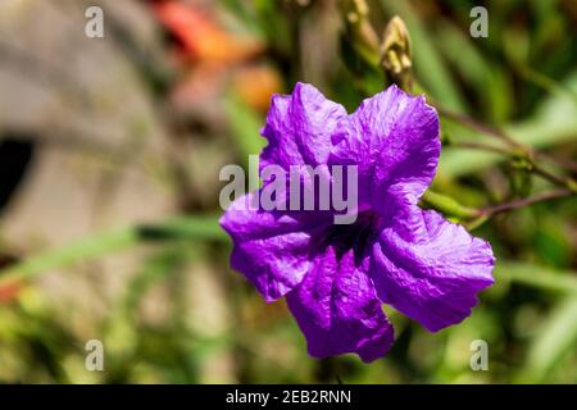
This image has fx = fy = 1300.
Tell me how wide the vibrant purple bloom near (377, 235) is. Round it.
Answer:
5 cm.
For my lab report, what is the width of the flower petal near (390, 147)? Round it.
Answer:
2 cm.
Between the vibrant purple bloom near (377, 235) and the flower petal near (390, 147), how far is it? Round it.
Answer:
2 cm.
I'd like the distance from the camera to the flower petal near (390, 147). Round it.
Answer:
24 cm.
